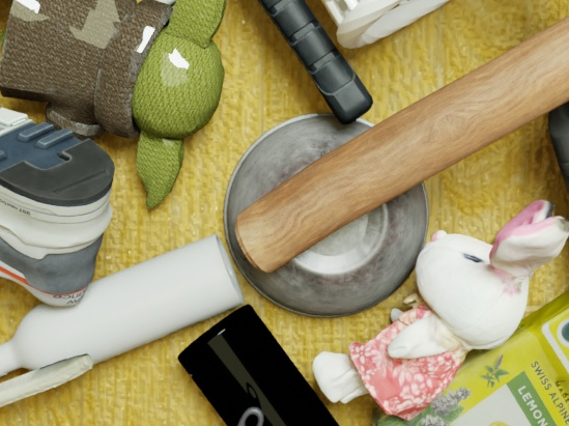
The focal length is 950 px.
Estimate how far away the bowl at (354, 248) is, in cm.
64.0
